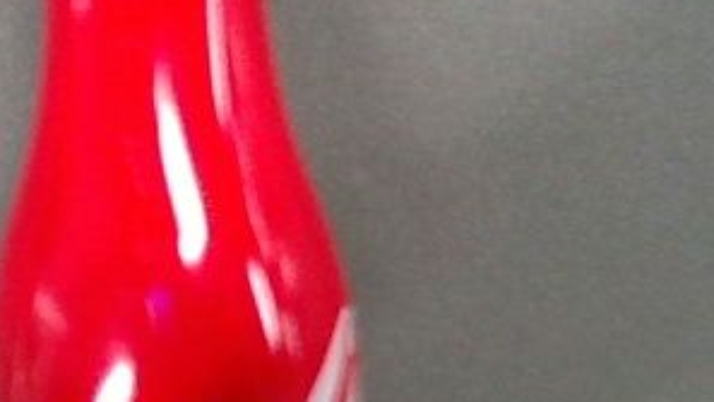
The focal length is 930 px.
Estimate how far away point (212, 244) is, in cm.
11.3
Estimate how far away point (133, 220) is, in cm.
11.2
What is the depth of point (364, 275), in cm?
15.8
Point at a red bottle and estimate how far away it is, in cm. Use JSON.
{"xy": [169, 357], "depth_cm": 11.1}
